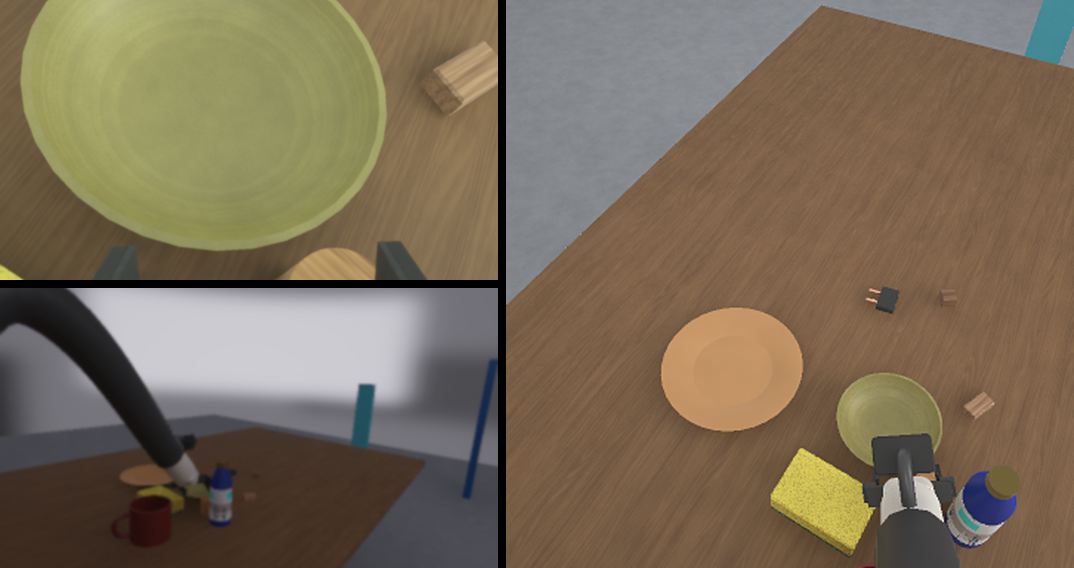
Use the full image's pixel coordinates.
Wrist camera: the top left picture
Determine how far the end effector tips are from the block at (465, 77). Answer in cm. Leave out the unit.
15.2

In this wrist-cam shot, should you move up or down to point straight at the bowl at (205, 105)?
up

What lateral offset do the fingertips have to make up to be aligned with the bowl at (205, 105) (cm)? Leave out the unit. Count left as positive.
2.1

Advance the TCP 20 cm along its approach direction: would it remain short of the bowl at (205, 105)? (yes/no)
no

